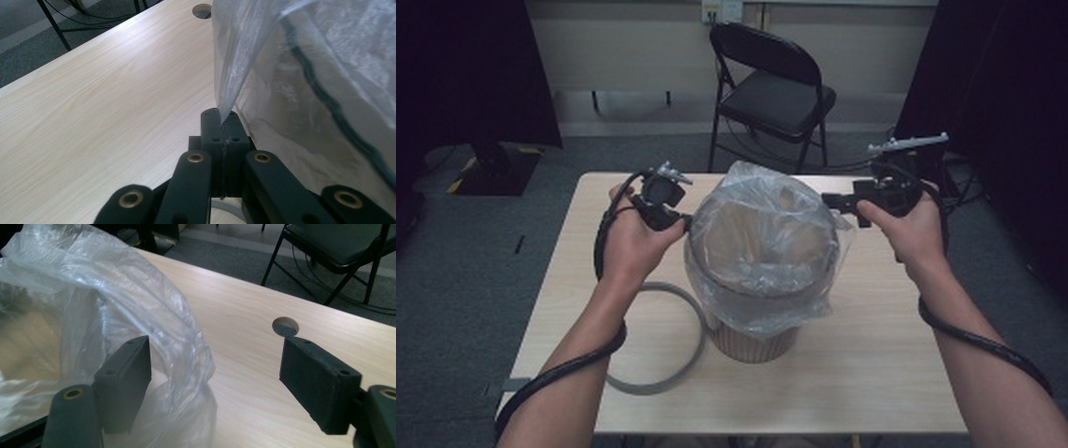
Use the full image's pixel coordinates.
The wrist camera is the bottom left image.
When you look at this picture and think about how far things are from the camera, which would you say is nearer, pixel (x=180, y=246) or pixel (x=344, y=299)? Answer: Closer: pixel (x=344, y=299)
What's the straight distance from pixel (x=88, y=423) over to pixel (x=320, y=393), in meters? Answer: Approximately 0.08 m.
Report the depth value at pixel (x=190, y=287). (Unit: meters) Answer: Pixel (x=190, y=287) sits about 0.48 m away.
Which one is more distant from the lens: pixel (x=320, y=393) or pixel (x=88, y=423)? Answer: Pixel (x=320, y=393) is the farther one.
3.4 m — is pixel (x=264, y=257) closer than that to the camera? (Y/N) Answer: Y
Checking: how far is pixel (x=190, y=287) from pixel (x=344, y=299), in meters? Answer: 1.22 m or so.
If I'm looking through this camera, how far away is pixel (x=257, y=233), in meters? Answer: Around 1.74 m.
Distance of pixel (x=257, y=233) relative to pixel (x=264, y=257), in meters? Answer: About 0.33 m, straight-line.
